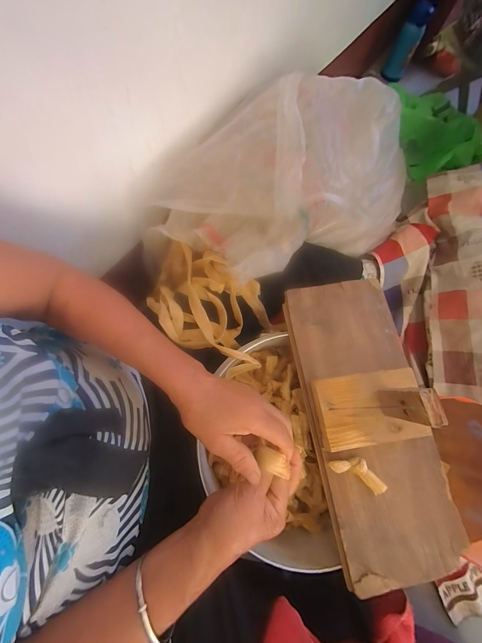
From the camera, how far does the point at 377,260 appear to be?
0.640 m

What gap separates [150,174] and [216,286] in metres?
0.224

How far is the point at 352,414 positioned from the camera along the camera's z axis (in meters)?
0.340

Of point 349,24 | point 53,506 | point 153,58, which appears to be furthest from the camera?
point 349,24

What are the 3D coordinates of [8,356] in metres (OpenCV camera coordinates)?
(-0.189, 0.028, 0.213)

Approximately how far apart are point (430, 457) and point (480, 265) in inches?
19.77

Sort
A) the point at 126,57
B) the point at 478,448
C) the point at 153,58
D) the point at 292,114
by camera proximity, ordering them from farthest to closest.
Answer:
1. the point at 478,448
2. the point at 292,114
3. the point at 153,58
4. the point at 126,57

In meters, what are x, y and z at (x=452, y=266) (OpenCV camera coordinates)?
(0.528, -0.138, 0.637)

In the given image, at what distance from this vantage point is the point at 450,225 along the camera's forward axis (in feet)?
2.143

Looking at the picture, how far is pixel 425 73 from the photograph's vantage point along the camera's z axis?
1045 millimetres

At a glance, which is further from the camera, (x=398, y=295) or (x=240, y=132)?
(x=398, y=295)

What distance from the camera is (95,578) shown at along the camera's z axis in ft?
0.817

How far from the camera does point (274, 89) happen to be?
1.531 feet

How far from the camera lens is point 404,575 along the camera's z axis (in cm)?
30.7

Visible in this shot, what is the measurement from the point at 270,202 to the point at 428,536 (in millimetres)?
502

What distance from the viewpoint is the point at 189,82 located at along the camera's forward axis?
42.9cm

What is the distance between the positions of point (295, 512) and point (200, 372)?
274 millimetres

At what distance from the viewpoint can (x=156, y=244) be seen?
0.529m

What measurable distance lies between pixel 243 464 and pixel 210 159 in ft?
1.459

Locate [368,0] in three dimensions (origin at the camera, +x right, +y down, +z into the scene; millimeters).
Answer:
(367, -922, 715)

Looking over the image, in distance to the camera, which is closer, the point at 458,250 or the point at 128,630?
the point at 128,630

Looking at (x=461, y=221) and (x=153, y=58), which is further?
(x=461, y=221)

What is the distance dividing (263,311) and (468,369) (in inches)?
19.94
